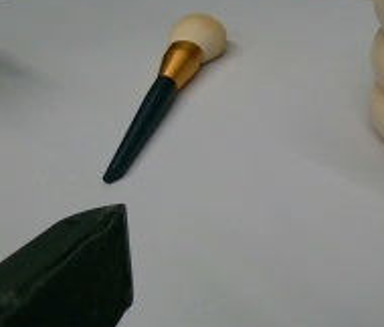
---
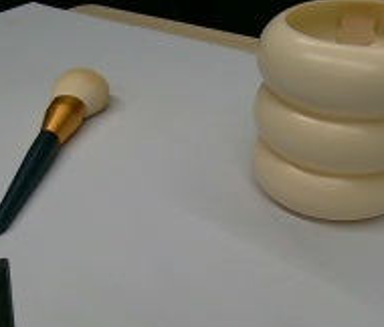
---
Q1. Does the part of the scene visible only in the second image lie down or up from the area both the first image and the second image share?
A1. up

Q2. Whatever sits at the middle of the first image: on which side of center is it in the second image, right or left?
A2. left

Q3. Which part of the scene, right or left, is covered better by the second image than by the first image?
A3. right

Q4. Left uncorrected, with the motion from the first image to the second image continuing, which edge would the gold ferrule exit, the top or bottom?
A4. bottom

